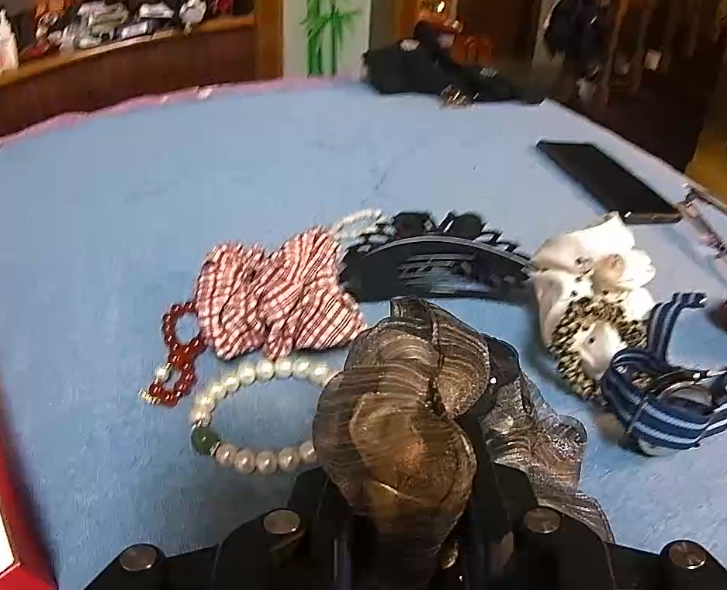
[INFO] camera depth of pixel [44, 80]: 23.7 in
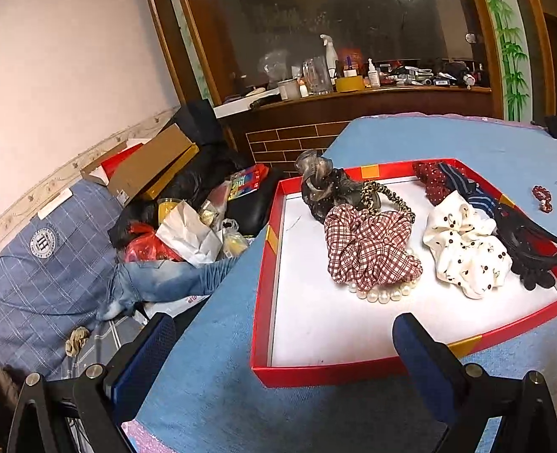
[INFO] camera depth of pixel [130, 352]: 2.8 in
